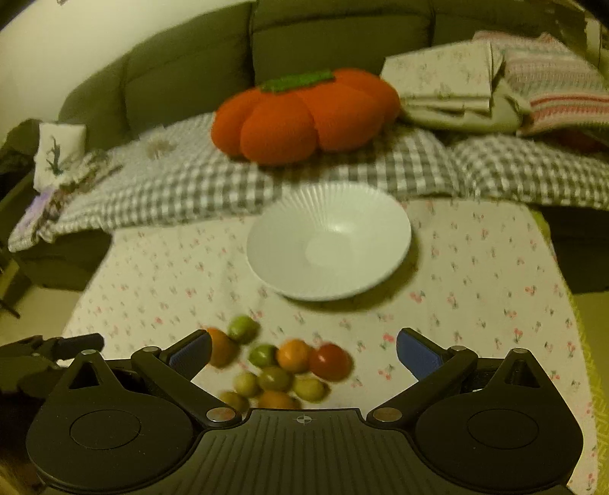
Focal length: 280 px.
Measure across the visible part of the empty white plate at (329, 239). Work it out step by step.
Real size ≈ 20.8 cm
Opposite edges: (246, 250), (411, 233)
Apparent size = √((411 - 246)² + (250 - 233)²) = 166 px
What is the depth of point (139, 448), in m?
0.040
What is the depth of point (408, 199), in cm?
39.9
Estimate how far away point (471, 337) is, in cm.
26.0
